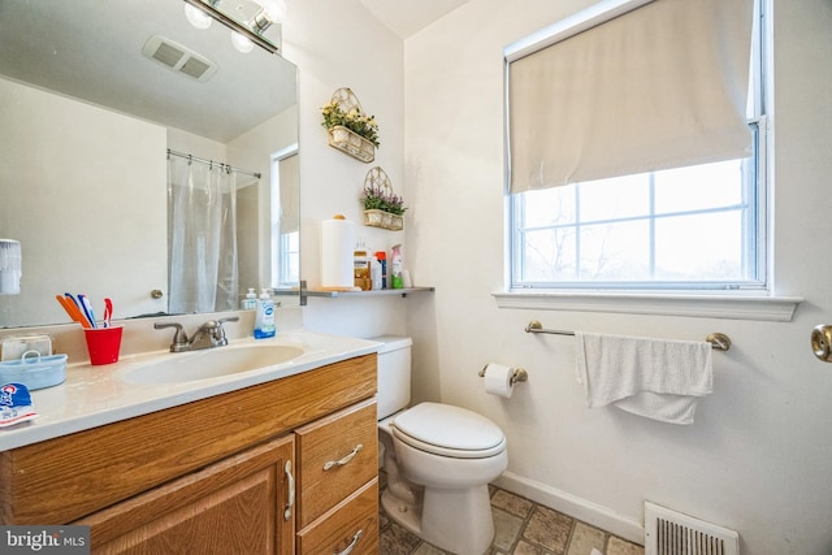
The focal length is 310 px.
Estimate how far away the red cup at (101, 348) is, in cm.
77.7
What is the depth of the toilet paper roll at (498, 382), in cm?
138.3
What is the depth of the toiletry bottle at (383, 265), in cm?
159.9
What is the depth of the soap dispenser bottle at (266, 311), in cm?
111.1
